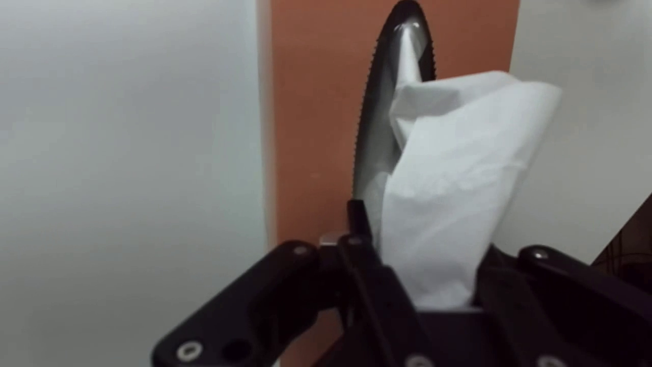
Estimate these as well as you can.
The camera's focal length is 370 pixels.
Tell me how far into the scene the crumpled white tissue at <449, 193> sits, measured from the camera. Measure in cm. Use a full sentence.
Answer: The crumpled white tissue at <449, 193> sits 12.0 cm from the camera.
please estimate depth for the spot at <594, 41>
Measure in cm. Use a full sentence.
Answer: The distance between the lens and the spot at <594, 41> is 34.0 cm.
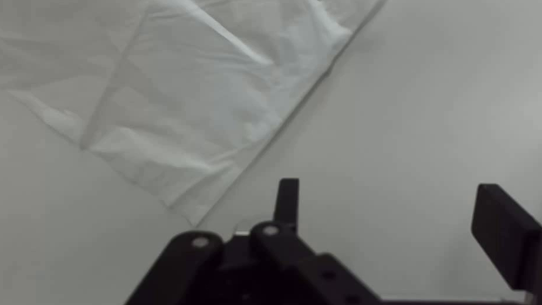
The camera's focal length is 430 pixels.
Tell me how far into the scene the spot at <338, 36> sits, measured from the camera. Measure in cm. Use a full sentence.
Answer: The spot at <338, 36> sits 25.2 cm from the camera.
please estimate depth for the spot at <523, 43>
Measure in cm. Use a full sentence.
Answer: The distance between the lens and the spot at <523, 43> is 23.1 cm.
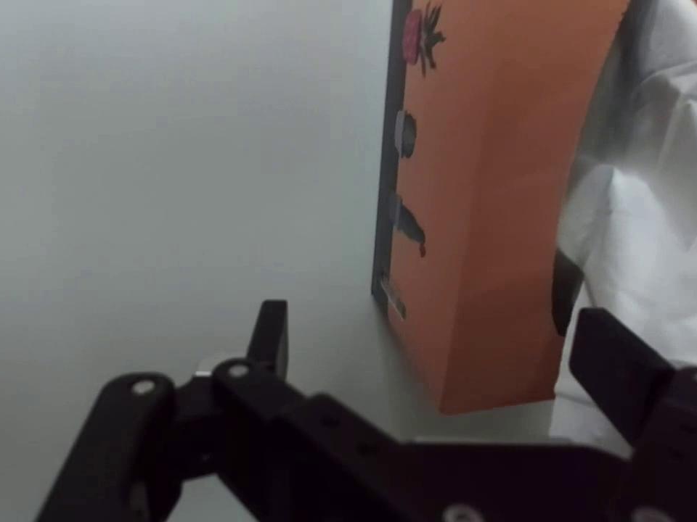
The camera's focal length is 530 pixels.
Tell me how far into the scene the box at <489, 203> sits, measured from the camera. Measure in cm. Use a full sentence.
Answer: The box at <489, 203> sits 21.0 cm from the camera.
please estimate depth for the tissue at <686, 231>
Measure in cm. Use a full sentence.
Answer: The distance between the lens and the tissue at <686, 231> is 17.8 cm.
